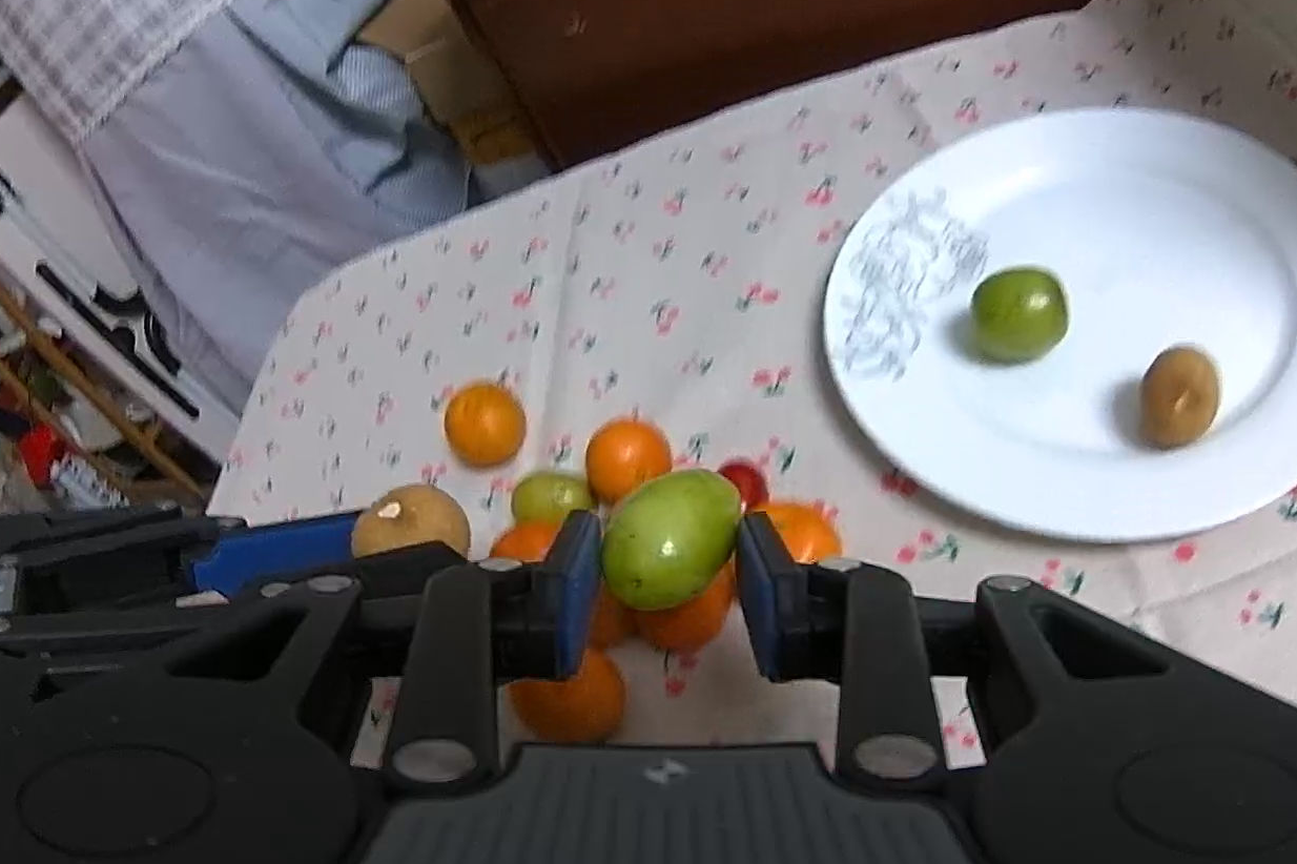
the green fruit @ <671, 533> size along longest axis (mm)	31
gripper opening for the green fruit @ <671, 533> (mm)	22
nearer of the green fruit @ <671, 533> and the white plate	green fruit
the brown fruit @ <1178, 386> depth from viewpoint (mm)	188
